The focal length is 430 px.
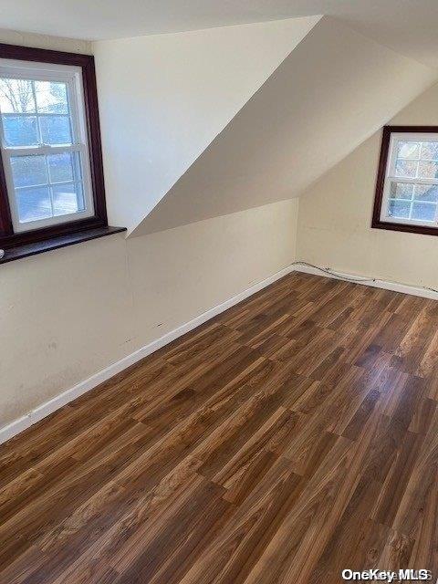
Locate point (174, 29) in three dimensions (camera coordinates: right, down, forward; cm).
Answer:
(-22, -133, 220)

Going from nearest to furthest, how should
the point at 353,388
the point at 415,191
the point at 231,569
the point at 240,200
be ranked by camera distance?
1. the point at 231,569
2. the point at 353,388
3. the point at 240,200
4. the point at 415,191

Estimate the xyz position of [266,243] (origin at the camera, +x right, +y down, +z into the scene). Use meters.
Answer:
(0.51, -0.52, 4.66)

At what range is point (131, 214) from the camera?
287 centimetres

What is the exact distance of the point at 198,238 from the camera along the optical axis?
363 centimetres

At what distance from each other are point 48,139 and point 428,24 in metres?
2.09

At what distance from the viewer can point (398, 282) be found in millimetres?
4684

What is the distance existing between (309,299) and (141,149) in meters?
2.50

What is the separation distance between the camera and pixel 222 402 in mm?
2803

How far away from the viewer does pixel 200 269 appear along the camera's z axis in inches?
148

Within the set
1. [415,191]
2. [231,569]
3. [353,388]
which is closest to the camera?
[231,569]

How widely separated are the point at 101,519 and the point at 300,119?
256 centimetres

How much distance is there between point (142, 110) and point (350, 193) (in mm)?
2849

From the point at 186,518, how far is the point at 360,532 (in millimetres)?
779

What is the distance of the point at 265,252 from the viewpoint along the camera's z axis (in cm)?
468

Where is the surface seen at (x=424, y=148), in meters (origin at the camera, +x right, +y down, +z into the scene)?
(2.01, -1.40, 4.23)

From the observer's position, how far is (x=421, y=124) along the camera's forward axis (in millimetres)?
4102

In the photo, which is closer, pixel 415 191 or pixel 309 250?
pixel 415 191

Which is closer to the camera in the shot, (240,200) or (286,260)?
(240,200)

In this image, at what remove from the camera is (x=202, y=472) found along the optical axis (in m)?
2.25

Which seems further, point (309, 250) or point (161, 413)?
point (309, 250)

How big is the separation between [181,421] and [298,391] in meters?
0.84

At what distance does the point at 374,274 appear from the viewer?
4.82 m
